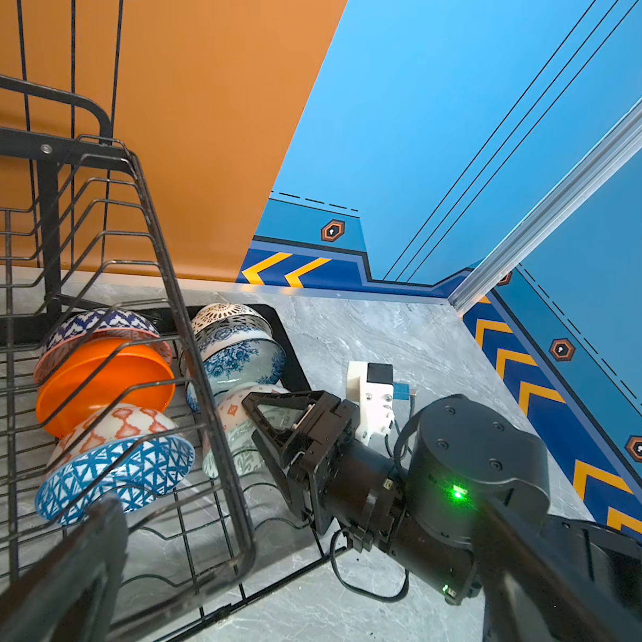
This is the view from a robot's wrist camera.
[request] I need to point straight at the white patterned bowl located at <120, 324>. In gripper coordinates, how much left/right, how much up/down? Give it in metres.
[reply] Left by 0.159 metres, down by 0.063 metres
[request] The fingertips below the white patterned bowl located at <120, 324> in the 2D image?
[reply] Yes
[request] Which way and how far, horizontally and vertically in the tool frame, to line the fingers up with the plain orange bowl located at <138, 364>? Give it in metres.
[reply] Left by 0.144 metres, down by 0.094 metres
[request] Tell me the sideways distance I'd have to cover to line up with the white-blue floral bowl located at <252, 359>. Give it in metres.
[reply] Left by 0.058 metres
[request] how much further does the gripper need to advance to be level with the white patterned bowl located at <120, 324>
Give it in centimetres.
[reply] 22.5 centimetres
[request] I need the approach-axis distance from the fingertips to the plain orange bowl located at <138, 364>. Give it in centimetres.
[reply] 21.1 centimetres
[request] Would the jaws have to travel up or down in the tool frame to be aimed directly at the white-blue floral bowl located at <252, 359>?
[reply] Down
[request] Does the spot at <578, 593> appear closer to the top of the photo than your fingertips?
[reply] No
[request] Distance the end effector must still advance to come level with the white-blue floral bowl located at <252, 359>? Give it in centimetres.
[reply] 32.2 centimetres
